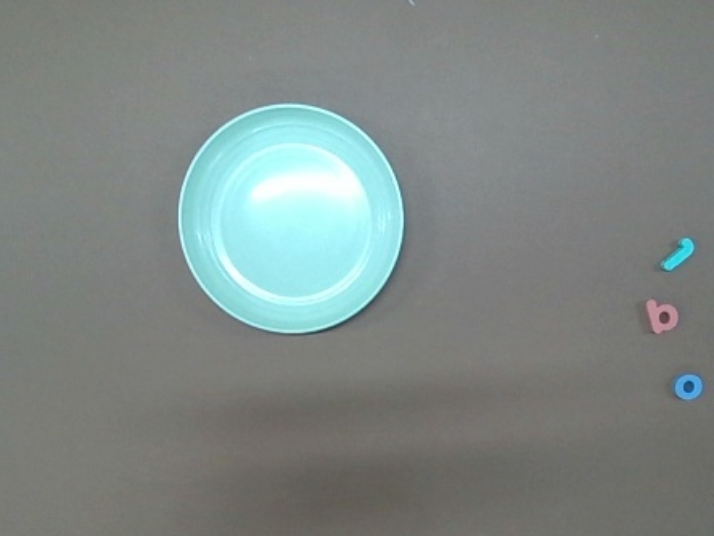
Grasp planning: width of the green plate? -> Approximately 195 mm
What's the depth of the green plate in this frame? -> Approximately 560 mm
